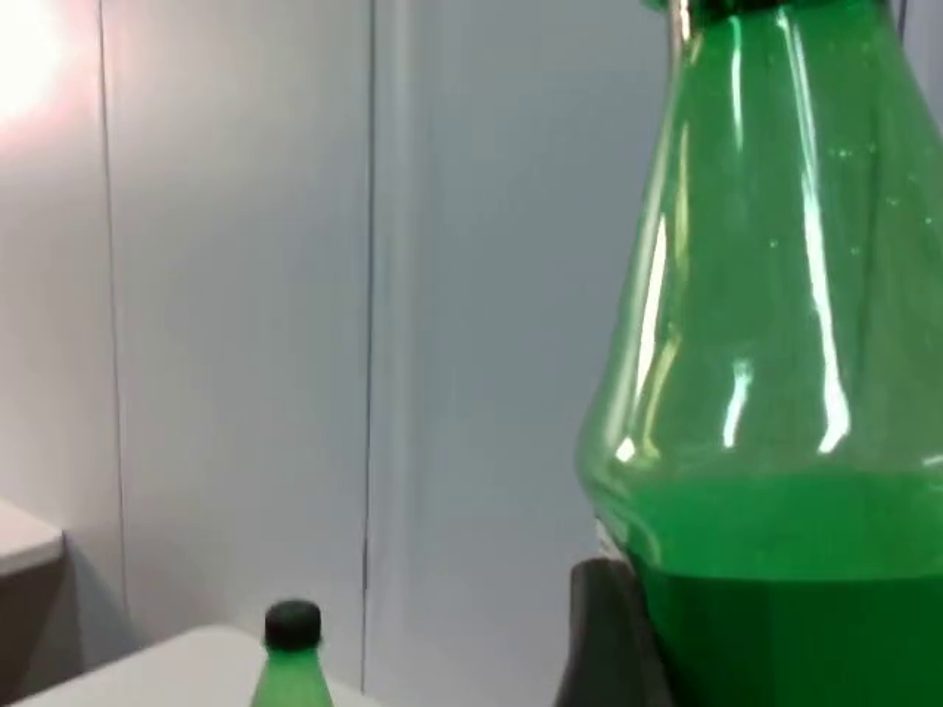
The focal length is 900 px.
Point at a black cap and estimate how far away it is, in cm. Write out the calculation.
Position in the image: (292, 622)
Opposite edges: (265, 625), (320, 625)
Apparent span = 320 - 265 = 55 px
Actual span ≈ 2.8 cm
Depth = focal length × actual span / apparent span = 900 × 2.8 / 55 = 45.8 cm
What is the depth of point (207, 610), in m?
0.98
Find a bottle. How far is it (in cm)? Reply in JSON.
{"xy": [292, 681], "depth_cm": 46.4}
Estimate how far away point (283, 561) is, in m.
0.88
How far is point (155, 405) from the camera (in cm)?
98.5
